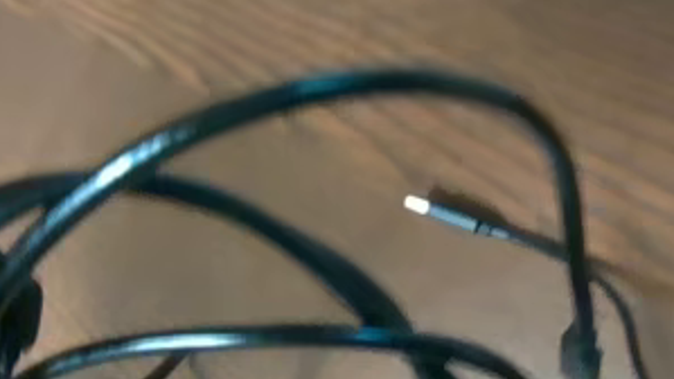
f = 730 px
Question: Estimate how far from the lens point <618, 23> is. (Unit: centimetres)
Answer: 33.8

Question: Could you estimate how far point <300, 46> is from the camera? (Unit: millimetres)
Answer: 450

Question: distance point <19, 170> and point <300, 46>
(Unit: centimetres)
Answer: 26.3

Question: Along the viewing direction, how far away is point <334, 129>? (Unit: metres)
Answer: 0.419

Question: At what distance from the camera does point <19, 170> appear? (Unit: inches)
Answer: 22.9

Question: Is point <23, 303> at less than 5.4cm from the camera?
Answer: No

